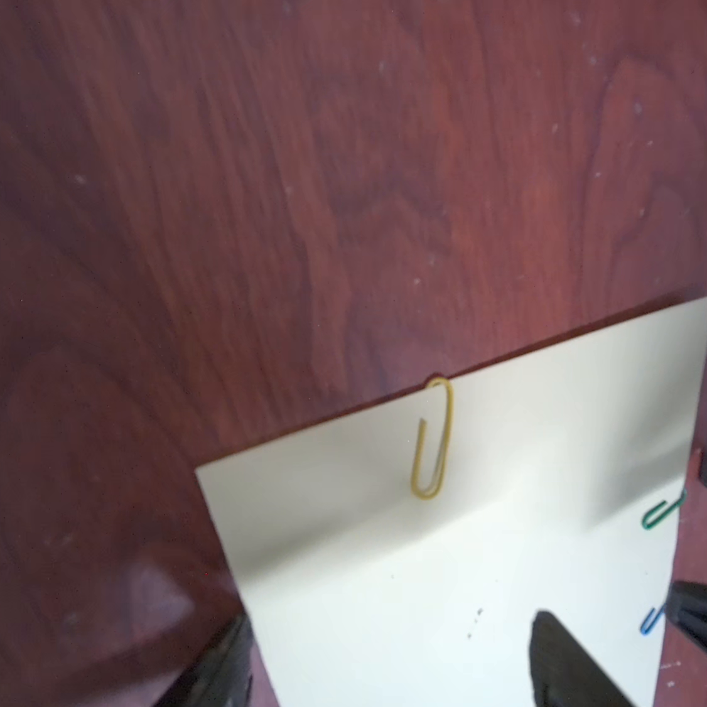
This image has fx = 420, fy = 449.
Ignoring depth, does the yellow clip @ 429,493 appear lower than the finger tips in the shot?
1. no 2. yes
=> 1
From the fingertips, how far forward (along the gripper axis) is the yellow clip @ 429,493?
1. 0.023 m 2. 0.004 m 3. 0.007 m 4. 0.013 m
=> 1
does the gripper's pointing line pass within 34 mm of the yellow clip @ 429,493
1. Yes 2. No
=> 1
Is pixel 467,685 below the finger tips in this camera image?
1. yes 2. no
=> 1
